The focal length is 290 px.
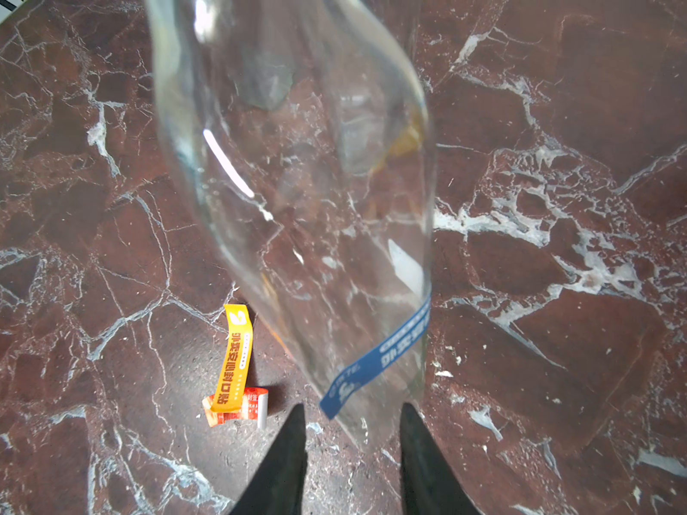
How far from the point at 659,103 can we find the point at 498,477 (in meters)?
0.310

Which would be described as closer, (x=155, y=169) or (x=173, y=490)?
(x=173, y=490)

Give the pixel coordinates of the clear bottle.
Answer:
(302, 178)

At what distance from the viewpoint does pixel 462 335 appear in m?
0.219

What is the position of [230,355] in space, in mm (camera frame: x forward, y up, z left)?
(235, -73, 90)

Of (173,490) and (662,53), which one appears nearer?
(173,490)

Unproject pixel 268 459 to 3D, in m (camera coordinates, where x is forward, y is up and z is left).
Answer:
(0.072, -0.046, 0.018)

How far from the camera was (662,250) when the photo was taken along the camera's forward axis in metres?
0.214

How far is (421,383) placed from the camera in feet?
0.706

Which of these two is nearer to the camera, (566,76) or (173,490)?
(173,490)

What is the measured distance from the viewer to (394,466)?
0.207 m

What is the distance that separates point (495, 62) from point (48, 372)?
472 mm

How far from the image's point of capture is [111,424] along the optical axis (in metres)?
0.239

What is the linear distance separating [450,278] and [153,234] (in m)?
0.265

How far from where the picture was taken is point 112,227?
0.909ft

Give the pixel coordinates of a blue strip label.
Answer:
[395, 343]

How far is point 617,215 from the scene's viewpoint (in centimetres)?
22.3

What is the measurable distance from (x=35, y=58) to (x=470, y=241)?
0.510m

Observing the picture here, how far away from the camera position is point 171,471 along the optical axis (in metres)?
0.225
